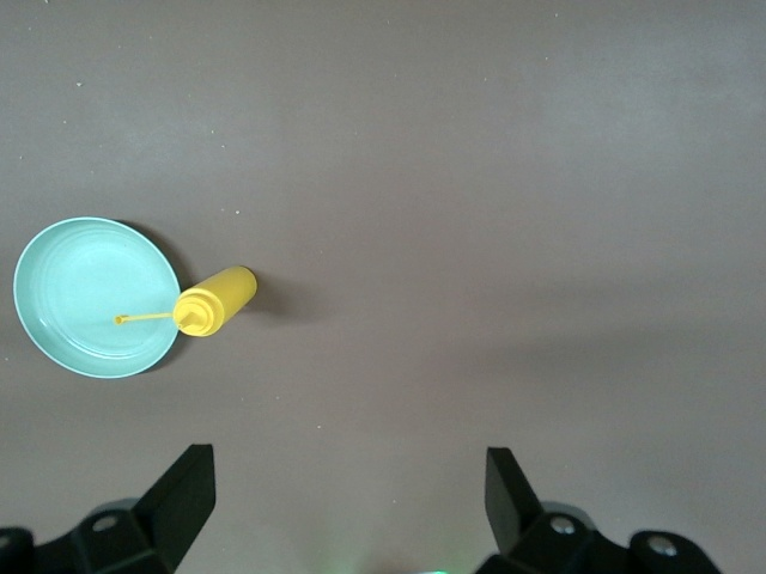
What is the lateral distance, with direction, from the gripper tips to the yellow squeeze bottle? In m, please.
0.152 m to the left.
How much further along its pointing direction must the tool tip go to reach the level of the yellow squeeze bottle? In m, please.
0.267 m.
